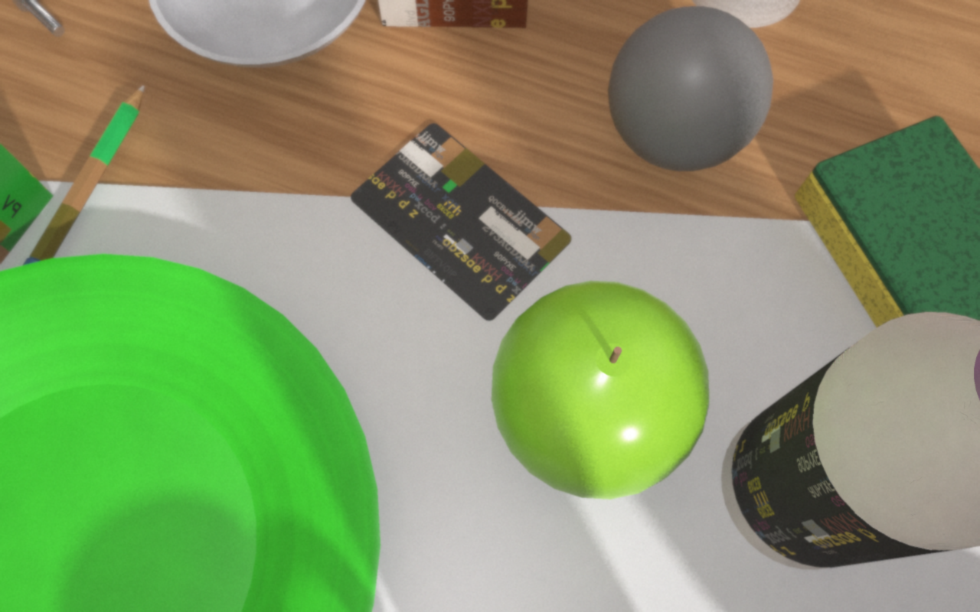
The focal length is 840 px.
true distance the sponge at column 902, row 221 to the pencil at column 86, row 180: 0.342 m
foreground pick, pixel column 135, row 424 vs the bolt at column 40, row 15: Pixel column 135, row 424
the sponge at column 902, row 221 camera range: 0.336 m
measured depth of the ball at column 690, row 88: 0.320 m
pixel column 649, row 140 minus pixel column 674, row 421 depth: 0.067 m
